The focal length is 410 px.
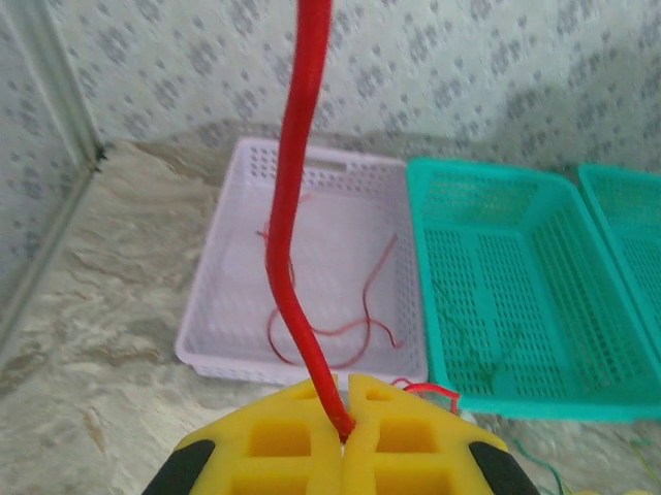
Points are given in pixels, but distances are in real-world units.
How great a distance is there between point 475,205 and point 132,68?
0.539 m

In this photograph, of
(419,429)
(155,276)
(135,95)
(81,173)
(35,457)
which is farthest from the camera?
(81,173)

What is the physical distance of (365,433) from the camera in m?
0.066

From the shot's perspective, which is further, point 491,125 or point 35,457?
point 491,125

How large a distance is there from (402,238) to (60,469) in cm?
45.7

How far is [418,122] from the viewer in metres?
0.629

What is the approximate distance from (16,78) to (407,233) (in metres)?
0.526

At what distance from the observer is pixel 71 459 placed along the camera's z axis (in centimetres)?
39.4

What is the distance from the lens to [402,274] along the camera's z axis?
0.542 meters

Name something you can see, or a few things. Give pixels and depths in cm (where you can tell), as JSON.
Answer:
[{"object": "red wire", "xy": [294, 186]}, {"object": "lilac perforated plastic basket", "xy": [310, 164]}, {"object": "teal perforated plastic basket", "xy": [485, 177], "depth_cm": 59.3}, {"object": "thin green strand", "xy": [492, 369]}]

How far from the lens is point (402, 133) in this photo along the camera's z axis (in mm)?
647

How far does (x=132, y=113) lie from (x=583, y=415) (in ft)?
2.315

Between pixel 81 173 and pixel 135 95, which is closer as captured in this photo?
pixel 135 95

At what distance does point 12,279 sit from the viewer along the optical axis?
52.5 centimetres

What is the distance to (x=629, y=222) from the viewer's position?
689 mm

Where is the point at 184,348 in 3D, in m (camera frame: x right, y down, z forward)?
(-0.149, 0.098, 0.397)

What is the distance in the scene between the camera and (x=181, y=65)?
0.558 meters

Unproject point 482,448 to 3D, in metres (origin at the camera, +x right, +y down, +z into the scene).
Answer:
(0.022, 0.030, 0.061)
